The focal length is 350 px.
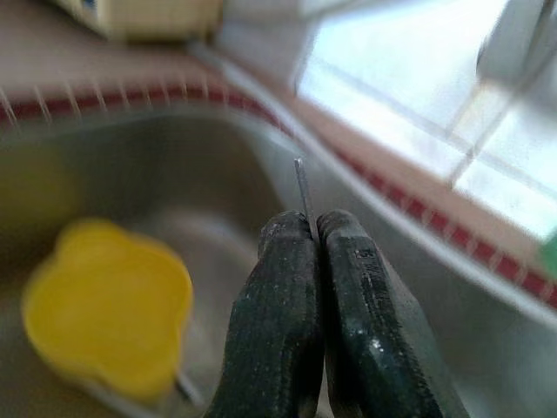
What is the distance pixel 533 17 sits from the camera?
0.695 feet

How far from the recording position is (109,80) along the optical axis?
0.262 m

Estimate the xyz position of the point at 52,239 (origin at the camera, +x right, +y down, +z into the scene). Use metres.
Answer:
(-0.171, 0.027, 0.263)

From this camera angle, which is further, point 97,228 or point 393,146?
point 393,146

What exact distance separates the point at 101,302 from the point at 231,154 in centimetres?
16.5

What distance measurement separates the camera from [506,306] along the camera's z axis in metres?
0.245

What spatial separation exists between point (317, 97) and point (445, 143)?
5.40 inches

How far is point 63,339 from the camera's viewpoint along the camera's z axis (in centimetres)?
21.3

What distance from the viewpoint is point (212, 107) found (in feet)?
1.005

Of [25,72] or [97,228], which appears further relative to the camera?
[97,228]

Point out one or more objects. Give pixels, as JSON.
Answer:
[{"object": "thin metal fork", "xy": [303, 194]}]

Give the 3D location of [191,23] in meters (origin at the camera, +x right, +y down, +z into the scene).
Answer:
(-0.086, -0.180, 0.346)

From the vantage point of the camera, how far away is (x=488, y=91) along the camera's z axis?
11.42 inches

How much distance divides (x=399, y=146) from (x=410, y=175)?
1.54 inches

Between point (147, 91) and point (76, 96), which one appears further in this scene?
point (147, 91)

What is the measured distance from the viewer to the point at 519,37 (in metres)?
0.215

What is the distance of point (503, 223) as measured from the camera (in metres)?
0.309

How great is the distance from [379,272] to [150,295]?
0.737 ft
